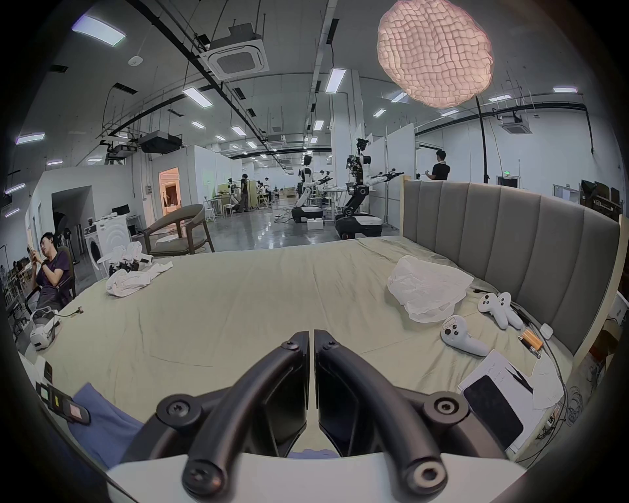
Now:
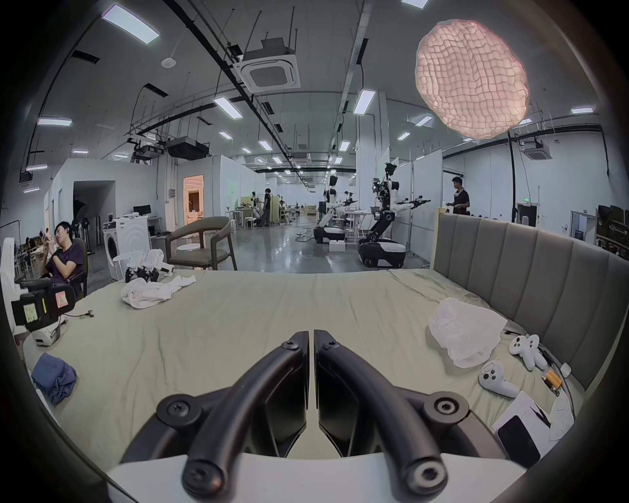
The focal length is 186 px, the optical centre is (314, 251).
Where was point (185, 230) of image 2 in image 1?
[162, 222]
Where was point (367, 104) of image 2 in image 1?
[339, 83]
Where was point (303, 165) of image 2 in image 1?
[279, 147]
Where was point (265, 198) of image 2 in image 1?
[242, 184]
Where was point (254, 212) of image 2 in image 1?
[232, 198]
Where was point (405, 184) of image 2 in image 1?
[379, 159]
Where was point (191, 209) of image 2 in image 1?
[169, 204]
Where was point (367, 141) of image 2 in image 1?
[340, 119]
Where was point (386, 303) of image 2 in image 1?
[348, 267]
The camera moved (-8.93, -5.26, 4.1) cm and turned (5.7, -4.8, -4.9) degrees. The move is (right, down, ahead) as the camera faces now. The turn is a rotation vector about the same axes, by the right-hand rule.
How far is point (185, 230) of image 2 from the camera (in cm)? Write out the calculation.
Match in image 1: (162, 222)
Lens distortion: too large to triangulate
Estimated depth ≈ 154.8 cm
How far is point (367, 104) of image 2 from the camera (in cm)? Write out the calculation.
Match in image 1: (339, 83)
Lens distortion: too large to triangulate
Estimated depth ≈ 340.1 cm
